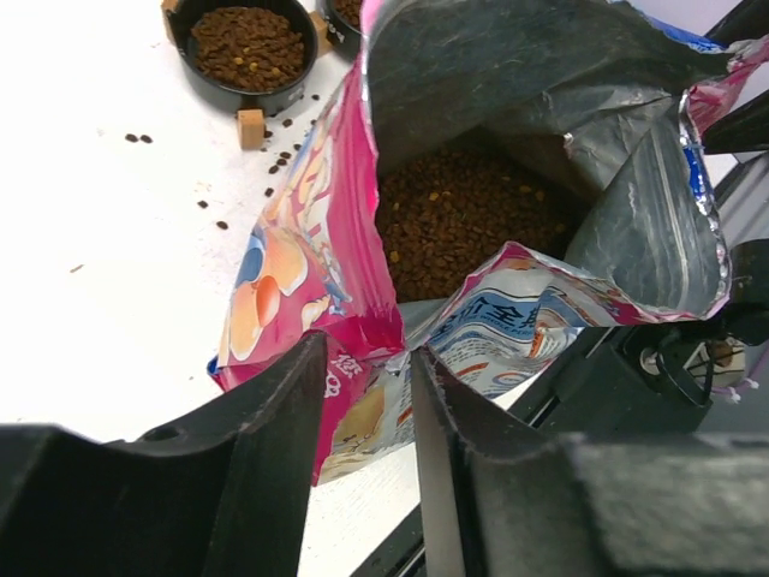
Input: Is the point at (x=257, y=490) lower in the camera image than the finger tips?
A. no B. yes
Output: B
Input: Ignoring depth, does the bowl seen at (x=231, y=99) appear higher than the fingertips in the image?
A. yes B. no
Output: A
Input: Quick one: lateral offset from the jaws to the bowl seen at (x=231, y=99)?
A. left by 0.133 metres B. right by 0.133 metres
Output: A
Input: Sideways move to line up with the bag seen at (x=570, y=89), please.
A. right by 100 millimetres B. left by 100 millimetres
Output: A
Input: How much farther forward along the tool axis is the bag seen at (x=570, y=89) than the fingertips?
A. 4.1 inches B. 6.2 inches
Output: B
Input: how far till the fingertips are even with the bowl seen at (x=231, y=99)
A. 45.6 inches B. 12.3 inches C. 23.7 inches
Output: B
